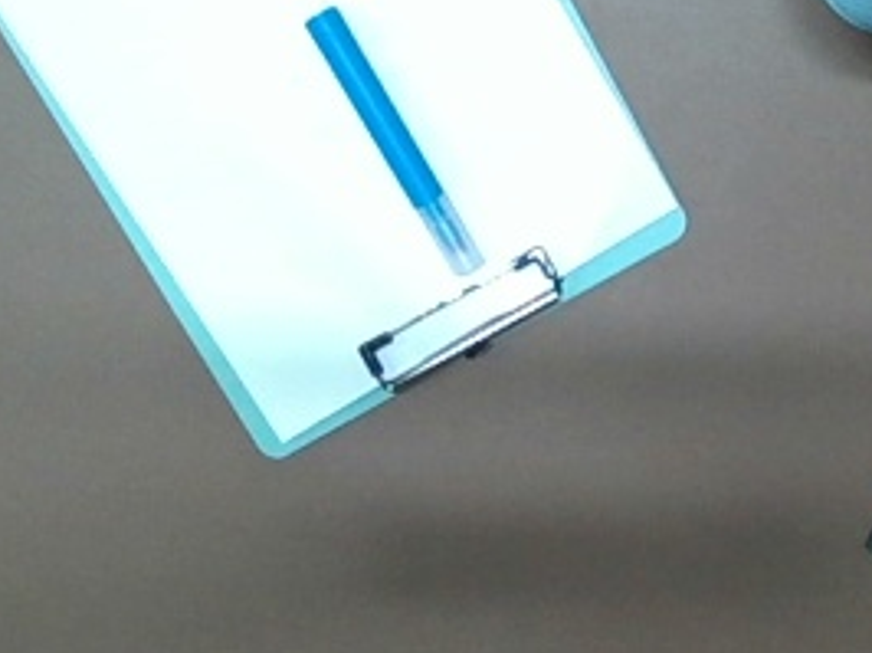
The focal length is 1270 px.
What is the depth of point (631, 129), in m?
0.561
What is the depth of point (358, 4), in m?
0.550
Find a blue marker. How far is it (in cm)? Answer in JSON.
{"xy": [349, 60], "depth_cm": 54.0}
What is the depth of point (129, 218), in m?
0.565
